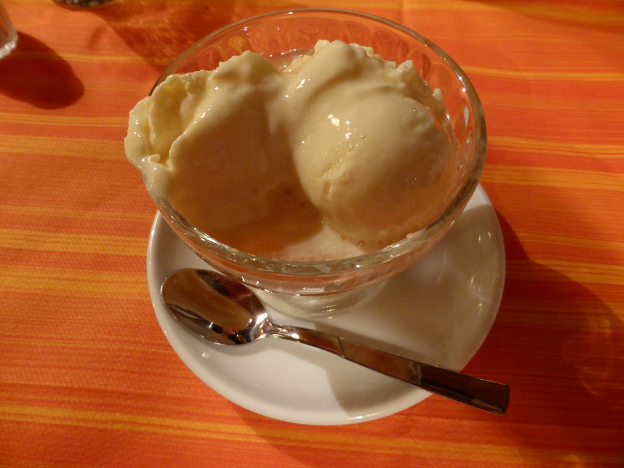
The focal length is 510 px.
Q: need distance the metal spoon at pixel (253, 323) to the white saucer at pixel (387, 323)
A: about 2 in
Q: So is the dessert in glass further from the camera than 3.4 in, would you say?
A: yes
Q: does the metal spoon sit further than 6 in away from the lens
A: yes
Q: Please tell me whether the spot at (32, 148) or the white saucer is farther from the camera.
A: the spot at (32, 148)
